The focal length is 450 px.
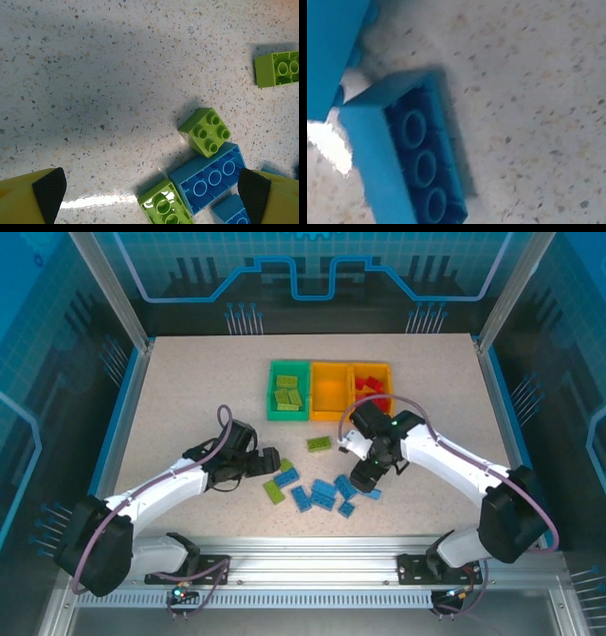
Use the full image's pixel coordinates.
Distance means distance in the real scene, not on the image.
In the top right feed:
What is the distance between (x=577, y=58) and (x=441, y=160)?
0.216 feet

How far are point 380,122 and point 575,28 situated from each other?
8.2cm

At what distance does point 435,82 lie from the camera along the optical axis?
0.174 metres

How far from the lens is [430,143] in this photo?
17.0 cm

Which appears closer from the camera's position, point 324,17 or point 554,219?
point 324,17

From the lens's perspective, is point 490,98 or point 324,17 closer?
point 324,17

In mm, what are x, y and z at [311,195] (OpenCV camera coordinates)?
(-61, 35, 190)

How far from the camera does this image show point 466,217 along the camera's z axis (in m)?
0.184

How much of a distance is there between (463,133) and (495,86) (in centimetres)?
2.3

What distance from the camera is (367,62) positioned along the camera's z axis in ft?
0.558

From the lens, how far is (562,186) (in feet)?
0.634

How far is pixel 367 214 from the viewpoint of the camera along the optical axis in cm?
19.4

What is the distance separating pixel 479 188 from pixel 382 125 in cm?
6.6

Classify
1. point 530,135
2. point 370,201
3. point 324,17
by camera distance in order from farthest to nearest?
point 530,135 > point 370,201 > point 324,17

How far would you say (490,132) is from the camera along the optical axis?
18.3cm

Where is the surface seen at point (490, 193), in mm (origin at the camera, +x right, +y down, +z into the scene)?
(14, 34, 193)

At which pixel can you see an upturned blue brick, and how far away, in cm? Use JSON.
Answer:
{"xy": [408, 166], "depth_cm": 15.6}

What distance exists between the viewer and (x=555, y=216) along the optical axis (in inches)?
7.82
